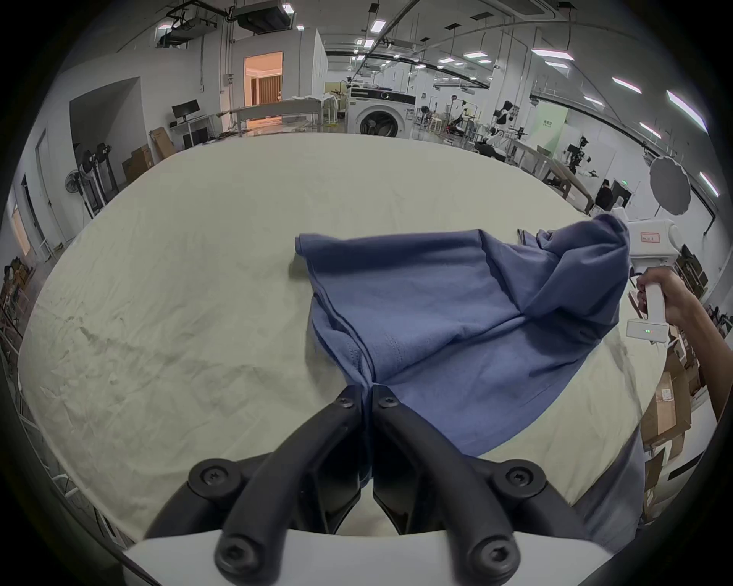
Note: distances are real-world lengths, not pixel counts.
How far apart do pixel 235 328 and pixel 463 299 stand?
8.47 inches

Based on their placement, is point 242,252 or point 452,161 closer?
point 242,252

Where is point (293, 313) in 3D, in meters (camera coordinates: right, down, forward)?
(-0.064, 0.017, 0.182)

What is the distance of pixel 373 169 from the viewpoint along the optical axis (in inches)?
16.83

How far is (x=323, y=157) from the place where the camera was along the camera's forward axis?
1.555 ft

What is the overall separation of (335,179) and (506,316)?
0.364 m

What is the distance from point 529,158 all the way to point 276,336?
6.713m

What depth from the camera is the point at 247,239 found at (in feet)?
0.779

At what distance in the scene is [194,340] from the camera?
0.489 feet

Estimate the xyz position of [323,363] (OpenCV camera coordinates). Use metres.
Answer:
(-0.033, 0.053, 0.157)

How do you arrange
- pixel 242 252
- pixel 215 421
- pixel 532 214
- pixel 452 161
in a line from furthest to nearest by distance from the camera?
pixel 452 161
pixel 532 214
pixel 242 252
pixel 215 421

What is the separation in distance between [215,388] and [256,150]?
2.301 feet

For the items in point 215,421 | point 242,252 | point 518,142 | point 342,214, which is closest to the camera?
point 215,421

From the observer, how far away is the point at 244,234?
0.242 meters

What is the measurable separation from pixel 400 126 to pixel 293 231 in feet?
6.625

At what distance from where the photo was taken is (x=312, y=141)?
612 mm

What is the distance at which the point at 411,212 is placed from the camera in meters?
0.313

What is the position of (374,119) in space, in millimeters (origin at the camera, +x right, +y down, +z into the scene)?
(66, -1597, 1573)

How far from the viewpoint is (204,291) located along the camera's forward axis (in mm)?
182

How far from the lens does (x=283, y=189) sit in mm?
330

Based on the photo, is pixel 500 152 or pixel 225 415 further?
pixel 500 152

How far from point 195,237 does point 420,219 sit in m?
0.327
